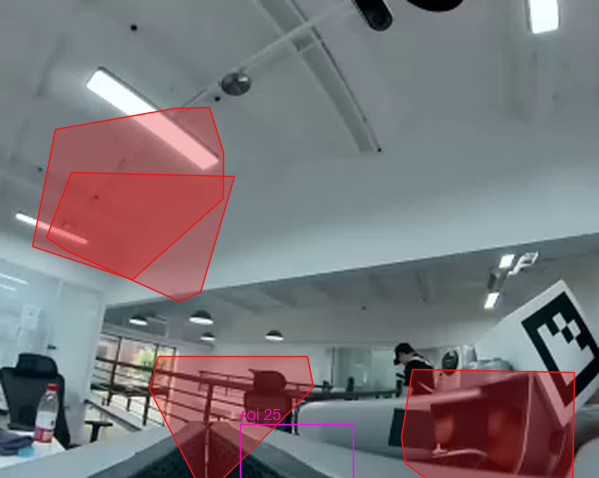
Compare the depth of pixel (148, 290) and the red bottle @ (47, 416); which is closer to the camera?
red bottle @ (47, 416)
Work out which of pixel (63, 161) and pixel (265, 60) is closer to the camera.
pixel (265, 60)
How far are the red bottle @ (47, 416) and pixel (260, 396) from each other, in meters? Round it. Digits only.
1.4
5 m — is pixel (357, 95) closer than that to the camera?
Yes.
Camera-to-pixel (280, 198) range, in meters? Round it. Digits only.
3.6
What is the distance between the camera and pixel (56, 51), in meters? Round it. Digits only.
2.0
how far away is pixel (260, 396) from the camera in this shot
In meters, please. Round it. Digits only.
1.8
